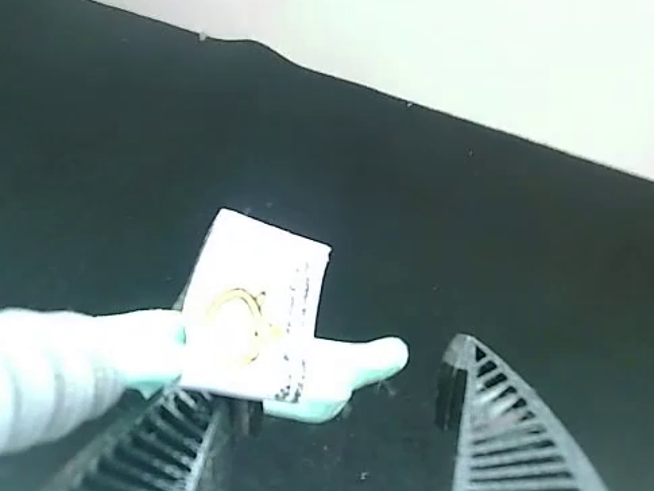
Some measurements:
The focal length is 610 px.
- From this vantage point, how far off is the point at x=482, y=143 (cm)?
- Approx. 47cm.
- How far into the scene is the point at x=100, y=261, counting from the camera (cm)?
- Approx. 36cm.
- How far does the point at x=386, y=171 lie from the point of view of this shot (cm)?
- Approx. 44cm.
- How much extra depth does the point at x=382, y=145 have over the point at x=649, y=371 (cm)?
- Approx. 13cm.
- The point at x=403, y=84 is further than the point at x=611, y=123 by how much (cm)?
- Approx. 7cm.
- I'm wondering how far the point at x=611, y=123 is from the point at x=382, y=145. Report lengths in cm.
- Approx. 15cm.
